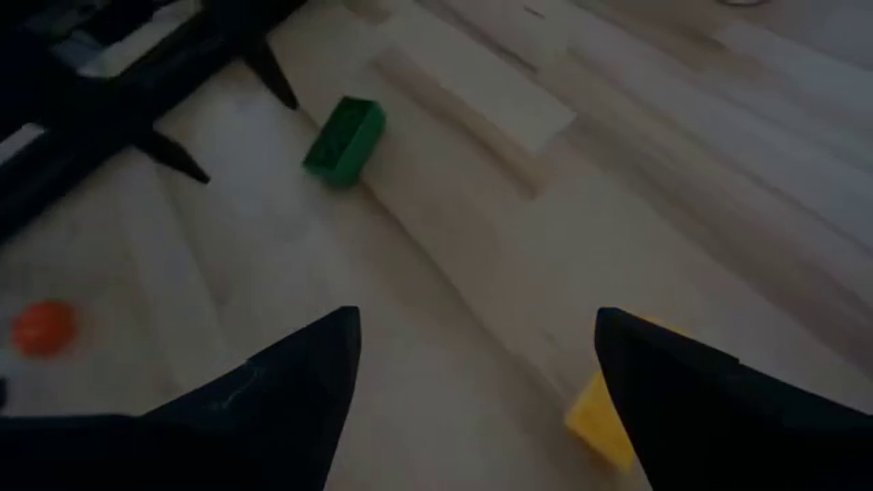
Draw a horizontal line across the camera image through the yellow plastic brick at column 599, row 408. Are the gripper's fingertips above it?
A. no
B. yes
B.
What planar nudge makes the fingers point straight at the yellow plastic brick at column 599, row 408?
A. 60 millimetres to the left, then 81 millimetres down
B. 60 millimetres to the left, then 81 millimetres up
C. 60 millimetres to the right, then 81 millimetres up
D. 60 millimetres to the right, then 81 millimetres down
D.
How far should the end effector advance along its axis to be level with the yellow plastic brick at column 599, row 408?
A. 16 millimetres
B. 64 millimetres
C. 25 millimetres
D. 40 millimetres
B.
